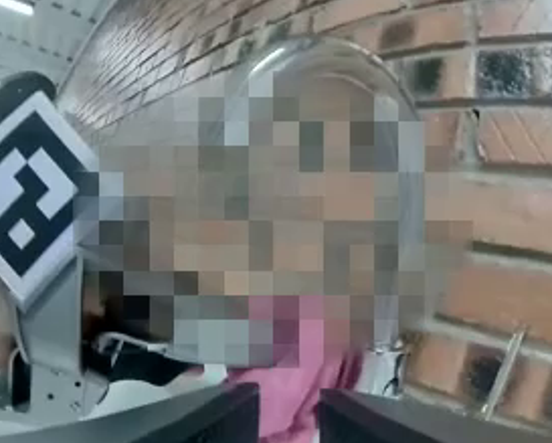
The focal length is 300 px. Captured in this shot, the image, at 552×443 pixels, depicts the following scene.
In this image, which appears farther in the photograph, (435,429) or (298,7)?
(298,7)

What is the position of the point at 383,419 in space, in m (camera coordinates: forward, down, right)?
(0.075, 0.057, 0.031)

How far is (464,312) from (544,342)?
2.54 inches

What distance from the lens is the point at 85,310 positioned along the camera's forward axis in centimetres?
12.9

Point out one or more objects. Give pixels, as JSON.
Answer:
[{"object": "cloth", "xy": [296, 373]}]

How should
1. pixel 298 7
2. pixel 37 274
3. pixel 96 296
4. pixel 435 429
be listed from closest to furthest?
pixel 435 429 → pixel 37 274 → pixel 96 296 → pixel 298 7

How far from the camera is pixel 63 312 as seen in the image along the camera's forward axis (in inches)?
4.40

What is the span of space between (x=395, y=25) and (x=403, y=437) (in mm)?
368

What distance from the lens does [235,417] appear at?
88 mm

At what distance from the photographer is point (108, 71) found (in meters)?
1.249

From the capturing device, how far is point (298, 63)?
0.118m

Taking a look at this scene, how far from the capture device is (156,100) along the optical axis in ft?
2.323

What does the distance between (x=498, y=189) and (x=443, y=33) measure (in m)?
0.168

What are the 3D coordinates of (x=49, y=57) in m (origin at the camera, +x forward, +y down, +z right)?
(3.336, -2.207, -3.025)

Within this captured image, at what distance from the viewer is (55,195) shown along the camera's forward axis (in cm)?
11.3

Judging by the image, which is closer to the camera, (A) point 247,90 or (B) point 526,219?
(A) point 247,90

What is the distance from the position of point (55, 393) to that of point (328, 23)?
0.456 m

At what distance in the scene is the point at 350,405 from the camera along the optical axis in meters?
0.087
